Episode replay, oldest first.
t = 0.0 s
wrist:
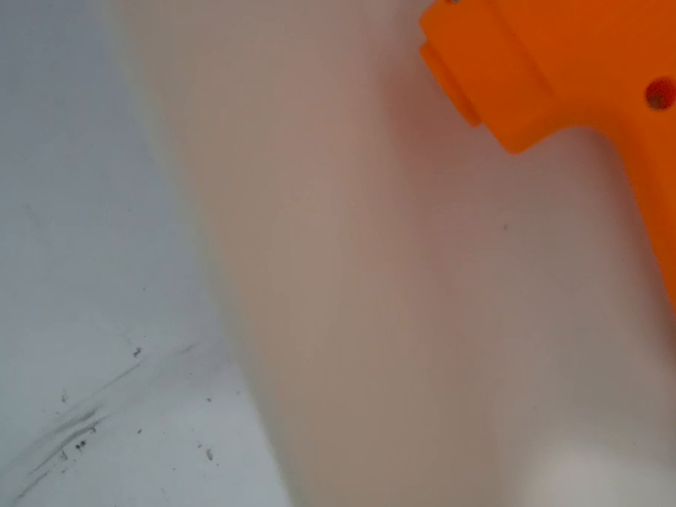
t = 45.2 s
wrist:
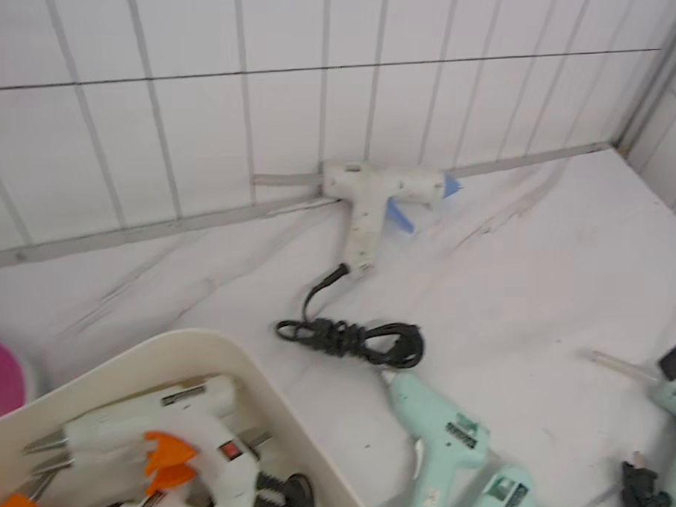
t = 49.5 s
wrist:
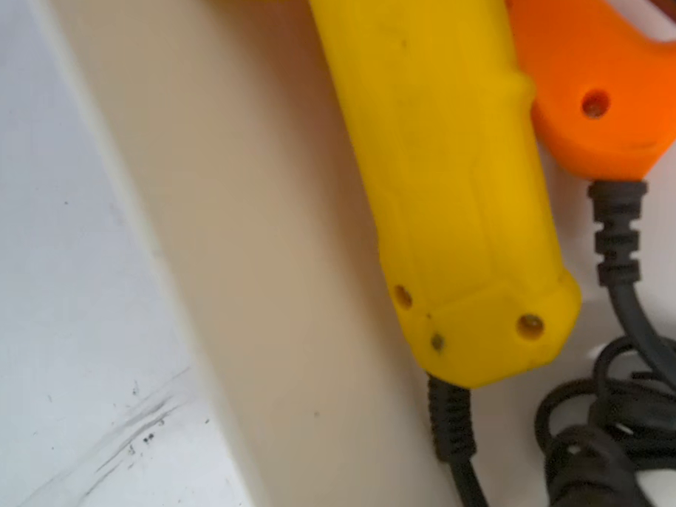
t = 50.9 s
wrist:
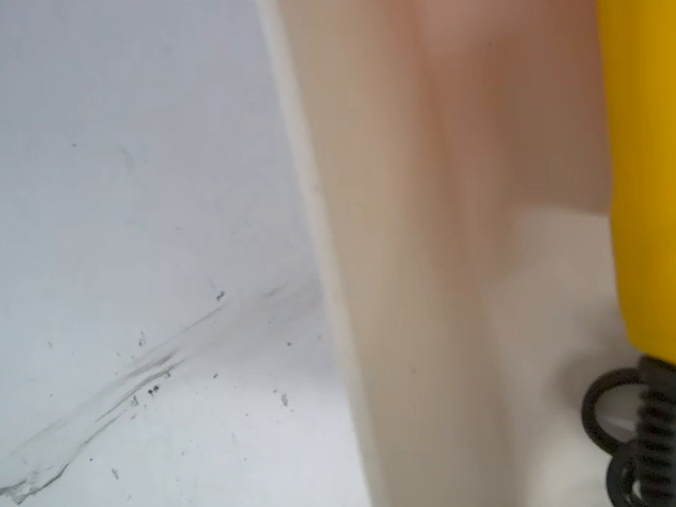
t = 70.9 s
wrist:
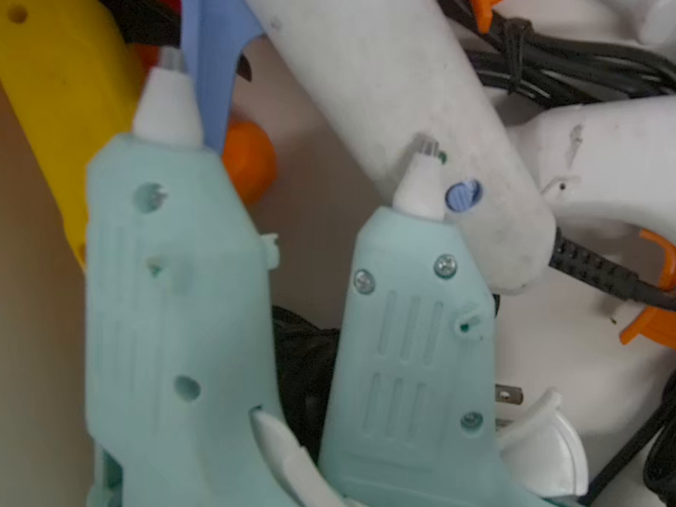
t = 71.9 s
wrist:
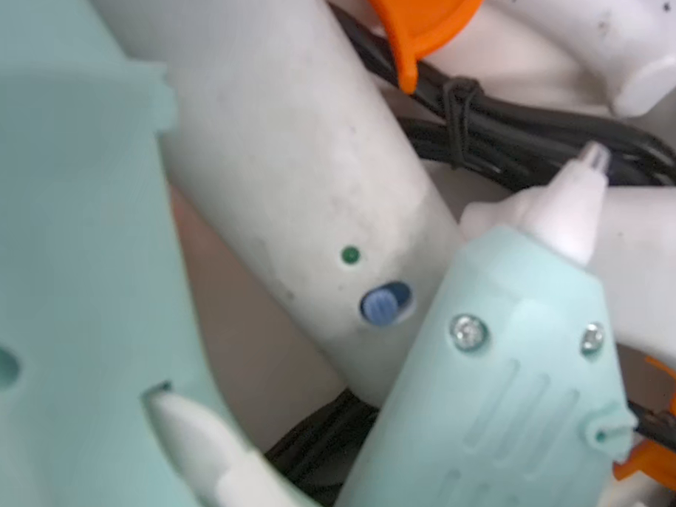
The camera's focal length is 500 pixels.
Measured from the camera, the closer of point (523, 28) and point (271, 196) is point (271, 196).
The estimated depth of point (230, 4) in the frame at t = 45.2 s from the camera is 17.2 inches.
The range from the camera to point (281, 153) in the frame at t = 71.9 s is 3.4 inches.
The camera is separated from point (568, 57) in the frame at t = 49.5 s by 3.4 inches.
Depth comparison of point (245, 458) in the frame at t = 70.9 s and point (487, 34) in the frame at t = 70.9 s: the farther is point (487, 34) in the frame at t = 70.9 s.
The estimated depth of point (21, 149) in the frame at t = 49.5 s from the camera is 6.8 inches.
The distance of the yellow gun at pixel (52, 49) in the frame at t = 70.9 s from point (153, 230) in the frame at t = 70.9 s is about 2.5 inches.
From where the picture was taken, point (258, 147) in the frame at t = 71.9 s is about 3.4 inches away.
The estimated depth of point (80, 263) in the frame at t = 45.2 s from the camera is 19.6 inches.
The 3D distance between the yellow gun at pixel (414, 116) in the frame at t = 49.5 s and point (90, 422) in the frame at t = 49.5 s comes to 5.9 inches.
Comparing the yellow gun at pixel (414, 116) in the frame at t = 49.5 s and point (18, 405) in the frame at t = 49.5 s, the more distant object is point (18, 405) in the frame at t = 49.5 s.
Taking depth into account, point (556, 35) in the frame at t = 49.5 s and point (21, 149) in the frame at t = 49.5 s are 6.2 inches apart.
